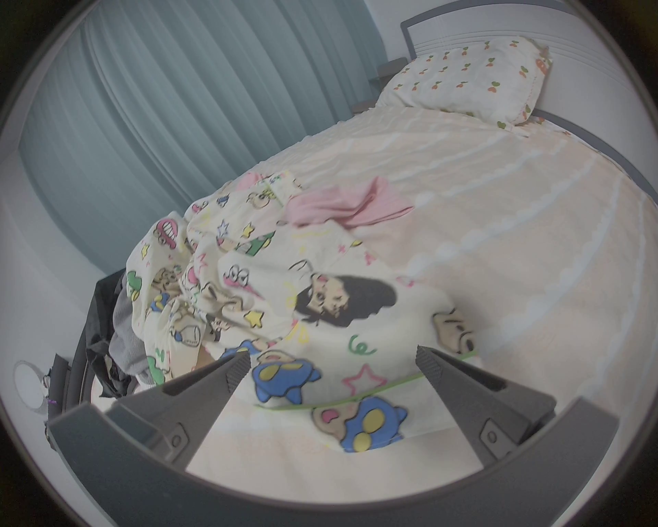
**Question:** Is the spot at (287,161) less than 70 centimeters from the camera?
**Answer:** Yes

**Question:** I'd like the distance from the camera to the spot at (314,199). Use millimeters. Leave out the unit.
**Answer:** 184

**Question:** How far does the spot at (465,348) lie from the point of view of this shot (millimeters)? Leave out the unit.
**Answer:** 85

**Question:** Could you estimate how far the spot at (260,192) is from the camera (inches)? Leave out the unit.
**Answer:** 9.5

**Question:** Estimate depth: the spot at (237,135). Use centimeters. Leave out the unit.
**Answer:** 89.5

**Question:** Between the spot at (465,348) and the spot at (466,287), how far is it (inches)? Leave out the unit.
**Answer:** 1.8

